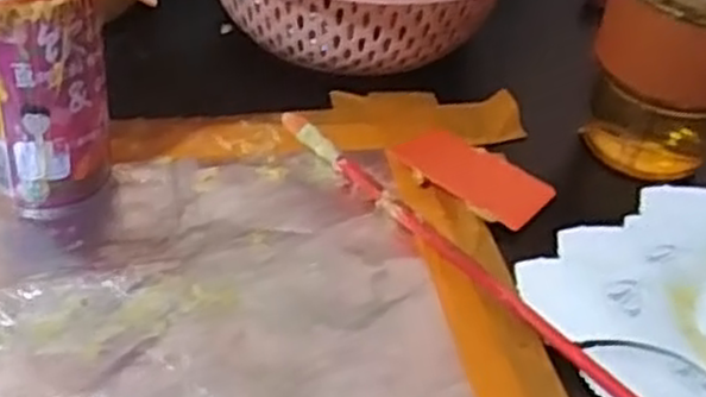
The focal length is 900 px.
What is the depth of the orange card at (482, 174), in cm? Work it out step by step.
Opposite edges: (411, 139), (534, 217)
True span ≈ 7.8 cm
Apparent span = sqrt((534 - 411)^2 + (217 - 139)^2) = 146 px
Distance = focal length * true span / apparent span = 900 * 7.8 / 146 = 48.1 cm
